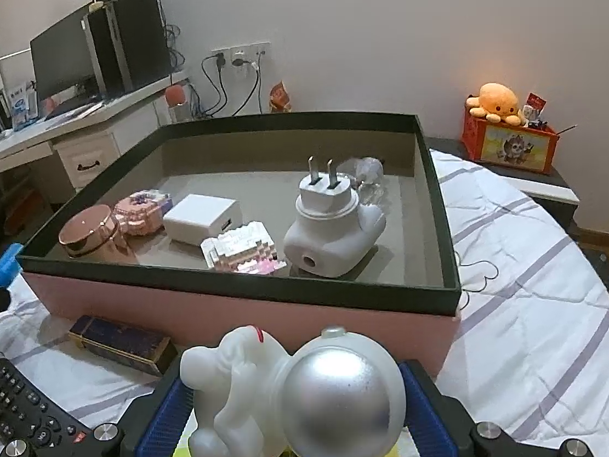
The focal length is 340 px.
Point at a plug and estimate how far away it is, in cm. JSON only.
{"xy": [334, 226], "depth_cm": 18.5}
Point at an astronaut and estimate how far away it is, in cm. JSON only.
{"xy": [301, 406], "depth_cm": 8.7}
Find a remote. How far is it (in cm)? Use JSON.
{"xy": [22, 404], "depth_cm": 14.3}
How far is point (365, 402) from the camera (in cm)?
8.5
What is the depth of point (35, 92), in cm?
127.1
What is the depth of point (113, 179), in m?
0.274
